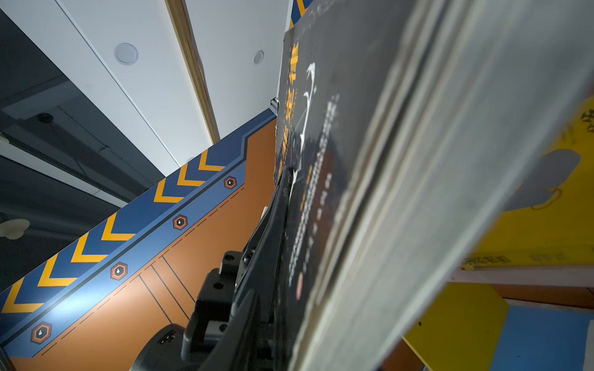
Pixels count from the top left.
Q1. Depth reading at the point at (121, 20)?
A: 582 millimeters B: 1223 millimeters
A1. B

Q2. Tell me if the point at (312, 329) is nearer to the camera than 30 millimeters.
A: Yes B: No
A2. B

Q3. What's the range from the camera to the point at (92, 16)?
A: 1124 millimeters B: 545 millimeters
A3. A

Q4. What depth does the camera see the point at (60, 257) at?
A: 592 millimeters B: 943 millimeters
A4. A

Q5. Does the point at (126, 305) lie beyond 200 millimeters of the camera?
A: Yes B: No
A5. A

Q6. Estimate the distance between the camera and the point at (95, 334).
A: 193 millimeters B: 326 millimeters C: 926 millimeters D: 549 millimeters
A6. D

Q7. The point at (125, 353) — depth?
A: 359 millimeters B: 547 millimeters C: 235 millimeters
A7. B

